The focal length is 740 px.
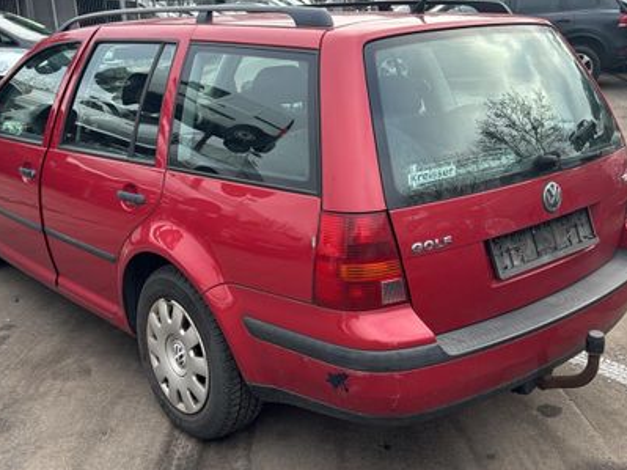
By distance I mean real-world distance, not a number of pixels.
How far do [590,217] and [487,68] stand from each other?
2.34 ft

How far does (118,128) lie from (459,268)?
1628 mm

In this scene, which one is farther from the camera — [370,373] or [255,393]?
[255,393]

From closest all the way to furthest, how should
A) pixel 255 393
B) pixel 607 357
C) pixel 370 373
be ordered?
pixel 370 373 → pixel 255 393 → pixel 607 357

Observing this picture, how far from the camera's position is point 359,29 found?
253 cm

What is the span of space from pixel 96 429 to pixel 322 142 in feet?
5.37

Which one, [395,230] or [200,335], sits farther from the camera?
[200,335]

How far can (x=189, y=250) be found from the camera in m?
2.73

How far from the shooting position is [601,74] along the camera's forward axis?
540 inches

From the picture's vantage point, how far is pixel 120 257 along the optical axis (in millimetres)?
3133

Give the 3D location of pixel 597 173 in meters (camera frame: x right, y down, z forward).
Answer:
(1.12, -0.24, 2.94)

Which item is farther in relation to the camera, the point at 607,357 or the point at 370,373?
the point at 607,357

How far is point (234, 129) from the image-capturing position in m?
2.68

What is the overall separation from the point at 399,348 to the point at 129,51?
1854 millimetres

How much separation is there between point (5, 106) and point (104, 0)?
18.1 meters

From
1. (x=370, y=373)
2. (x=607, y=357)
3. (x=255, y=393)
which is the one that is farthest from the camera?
(x=607, y=357)

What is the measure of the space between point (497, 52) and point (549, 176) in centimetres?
52

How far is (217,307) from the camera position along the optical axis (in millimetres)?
2650

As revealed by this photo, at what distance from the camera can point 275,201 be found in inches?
96.7

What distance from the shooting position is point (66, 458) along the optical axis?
2.93 m

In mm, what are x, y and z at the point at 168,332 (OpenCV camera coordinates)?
(-585, 395, 3003)

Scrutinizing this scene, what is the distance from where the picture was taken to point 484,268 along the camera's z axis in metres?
2.50

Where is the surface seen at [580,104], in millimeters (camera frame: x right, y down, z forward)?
(1094, -533, 3062)
